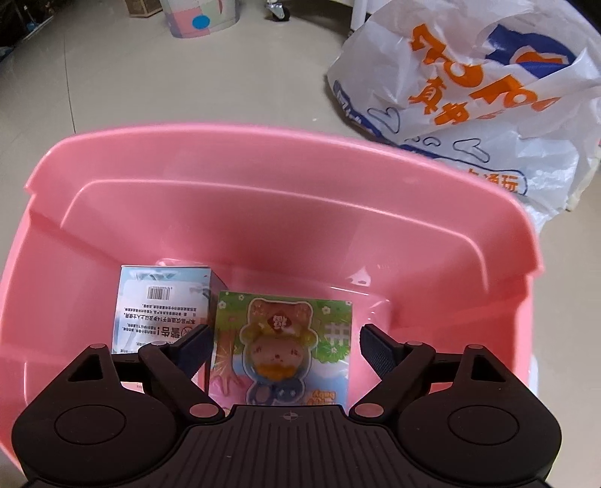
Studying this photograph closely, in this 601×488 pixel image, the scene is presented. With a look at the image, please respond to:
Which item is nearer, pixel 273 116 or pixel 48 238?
pixel 48 238

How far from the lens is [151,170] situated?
0.130 m

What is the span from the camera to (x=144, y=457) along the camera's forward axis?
0.127 feet

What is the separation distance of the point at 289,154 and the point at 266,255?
0.290 ft

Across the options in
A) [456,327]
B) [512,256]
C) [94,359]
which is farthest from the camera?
[456,327]

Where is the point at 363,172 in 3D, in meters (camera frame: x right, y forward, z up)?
(0.032, 0.111, 0.038)

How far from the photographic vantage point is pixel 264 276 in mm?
214

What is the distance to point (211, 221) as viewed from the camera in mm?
164

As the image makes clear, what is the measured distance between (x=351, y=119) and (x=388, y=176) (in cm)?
22.4

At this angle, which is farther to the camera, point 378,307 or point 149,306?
point 378,307

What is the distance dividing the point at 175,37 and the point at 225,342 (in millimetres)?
615

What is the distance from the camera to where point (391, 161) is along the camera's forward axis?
0.102 metres

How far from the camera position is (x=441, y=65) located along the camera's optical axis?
17.0cm

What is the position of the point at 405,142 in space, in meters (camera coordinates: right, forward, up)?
(0.125, 0.260, 0.128)

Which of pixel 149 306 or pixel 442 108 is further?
pixel 442 108

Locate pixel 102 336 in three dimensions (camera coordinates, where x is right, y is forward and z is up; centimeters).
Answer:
(-13.9, 17.3, -5.6)

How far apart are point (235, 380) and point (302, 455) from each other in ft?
0.381

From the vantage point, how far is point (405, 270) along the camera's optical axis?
0.166 m

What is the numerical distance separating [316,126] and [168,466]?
1.120 feet

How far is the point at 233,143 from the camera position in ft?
0.357

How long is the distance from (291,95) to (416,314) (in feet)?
1.021

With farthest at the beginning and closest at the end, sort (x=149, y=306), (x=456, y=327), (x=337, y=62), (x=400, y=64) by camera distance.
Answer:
(x=337, y=62) → (x=400, y=64) → (x=149, y=306) → (x=456, y=327)

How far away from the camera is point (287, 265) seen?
19.7cm
